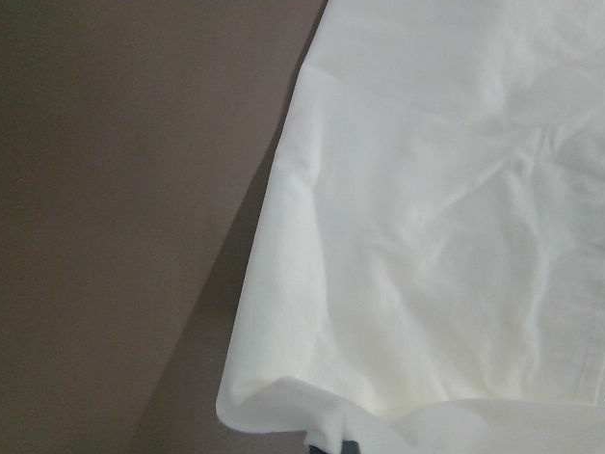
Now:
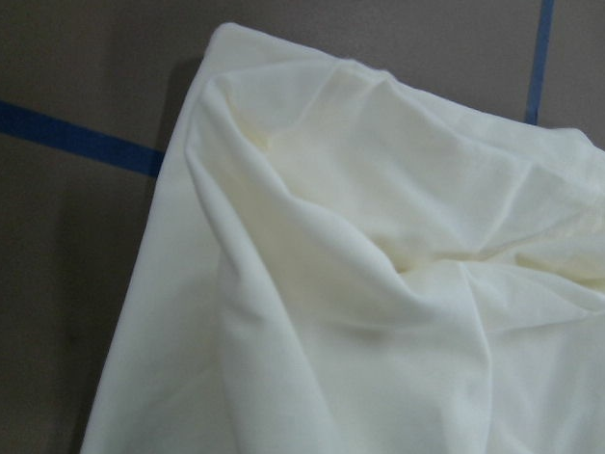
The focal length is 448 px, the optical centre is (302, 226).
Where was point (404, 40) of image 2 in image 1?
out of view
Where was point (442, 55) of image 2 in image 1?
out of view
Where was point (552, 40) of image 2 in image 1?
out of view
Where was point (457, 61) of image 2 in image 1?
out of view
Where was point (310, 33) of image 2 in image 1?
out of view
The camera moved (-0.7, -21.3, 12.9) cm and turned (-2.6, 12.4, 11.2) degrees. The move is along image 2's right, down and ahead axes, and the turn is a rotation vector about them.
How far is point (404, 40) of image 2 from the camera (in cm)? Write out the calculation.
In image 1: out of view, so can't triangulate
Depth by eye ≈ 21.6 cm
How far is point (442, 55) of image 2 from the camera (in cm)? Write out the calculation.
In image 1: out of view, so can't triangulate
Depth by eye ≈ 22.6 cm
